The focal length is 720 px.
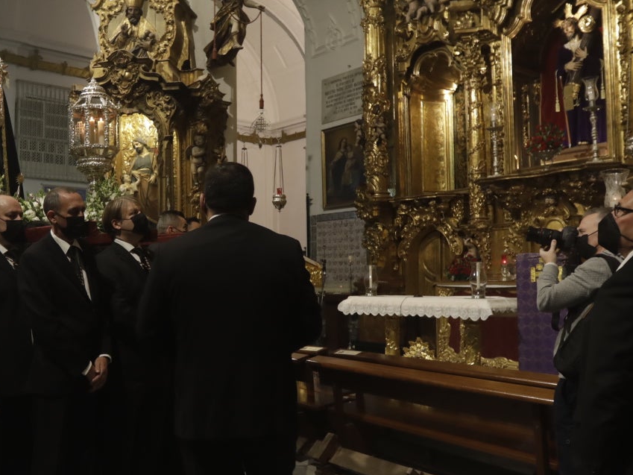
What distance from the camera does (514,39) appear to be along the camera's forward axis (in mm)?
9192

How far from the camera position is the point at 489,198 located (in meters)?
9.24

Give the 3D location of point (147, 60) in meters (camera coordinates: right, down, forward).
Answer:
(-1.92, -1.99, 7.92)

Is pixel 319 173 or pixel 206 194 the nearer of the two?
pixel 206 194

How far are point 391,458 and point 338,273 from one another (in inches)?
270

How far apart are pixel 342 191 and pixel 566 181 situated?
14.1 feet

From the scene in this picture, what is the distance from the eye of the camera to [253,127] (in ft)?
56.6

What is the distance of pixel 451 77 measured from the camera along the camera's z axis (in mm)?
10262

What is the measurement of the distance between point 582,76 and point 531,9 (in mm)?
1081

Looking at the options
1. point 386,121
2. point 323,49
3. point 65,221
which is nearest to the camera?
point 65,221

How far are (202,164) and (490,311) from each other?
3.77 meters

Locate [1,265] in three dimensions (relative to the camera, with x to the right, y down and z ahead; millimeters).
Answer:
(-1593, 142, 3441)

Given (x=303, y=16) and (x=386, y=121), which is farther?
(x=303, y=16)

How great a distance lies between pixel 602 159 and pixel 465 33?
2499 mm

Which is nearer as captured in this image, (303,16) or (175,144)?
(175,144)

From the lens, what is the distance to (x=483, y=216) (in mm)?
9256

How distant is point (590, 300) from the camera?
3099 millimetres

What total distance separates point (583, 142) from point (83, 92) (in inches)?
220

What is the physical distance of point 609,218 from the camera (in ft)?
10.6

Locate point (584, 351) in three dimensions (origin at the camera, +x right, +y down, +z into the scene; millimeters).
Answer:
(922, 402, 2671)

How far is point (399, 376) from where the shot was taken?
492 cm

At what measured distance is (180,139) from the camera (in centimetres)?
833

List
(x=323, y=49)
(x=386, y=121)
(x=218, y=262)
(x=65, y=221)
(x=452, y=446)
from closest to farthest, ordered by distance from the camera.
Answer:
(x=218, y=262) < (x=65, y=221) < (x=452, y=446) < (x=386, y=121) < (x=323, y=49)
